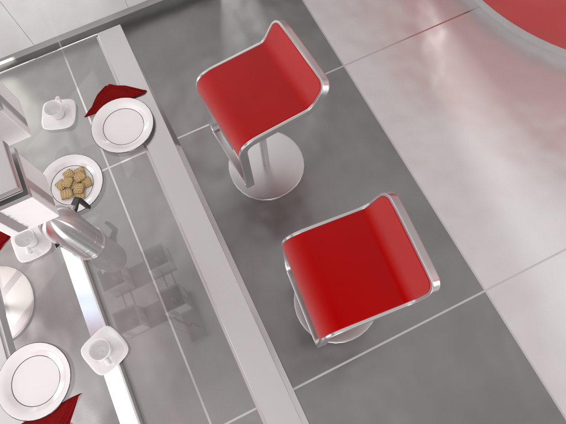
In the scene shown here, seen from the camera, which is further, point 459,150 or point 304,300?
point 459,150

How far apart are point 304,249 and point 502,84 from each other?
182cm

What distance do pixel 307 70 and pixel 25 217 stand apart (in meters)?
1.31

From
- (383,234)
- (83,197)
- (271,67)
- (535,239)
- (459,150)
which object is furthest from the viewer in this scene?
(459,150)

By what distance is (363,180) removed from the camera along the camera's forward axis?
2679mm

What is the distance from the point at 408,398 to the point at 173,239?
1.44 metres

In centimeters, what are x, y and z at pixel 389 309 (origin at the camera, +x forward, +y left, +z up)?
(172, -37, -34)

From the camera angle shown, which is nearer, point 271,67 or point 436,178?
point 271,67

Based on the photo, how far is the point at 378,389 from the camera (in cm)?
232

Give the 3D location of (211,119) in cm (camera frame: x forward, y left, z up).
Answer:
(240, 35, 45)

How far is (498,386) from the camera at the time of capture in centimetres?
231

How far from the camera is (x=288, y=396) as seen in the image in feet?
4.56

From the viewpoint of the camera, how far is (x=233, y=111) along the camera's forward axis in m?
2.00

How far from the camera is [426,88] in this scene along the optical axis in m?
2.86

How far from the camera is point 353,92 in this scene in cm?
286

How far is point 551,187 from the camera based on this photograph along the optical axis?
8.62ft

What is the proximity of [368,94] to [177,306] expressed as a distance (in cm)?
187

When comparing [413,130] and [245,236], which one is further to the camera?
[413,130]

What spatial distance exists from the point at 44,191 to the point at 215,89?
3.95 feet

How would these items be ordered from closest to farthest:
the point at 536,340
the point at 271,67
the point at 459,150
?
the point at 271,67, the point at 536,340, the point at 459,150

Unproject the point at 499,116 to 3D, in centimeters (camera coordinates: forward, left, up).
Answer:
(278, -123, 54)

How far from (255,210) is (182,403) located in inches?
54.1

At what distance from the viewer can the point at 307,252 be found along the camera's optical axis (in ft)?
5.89
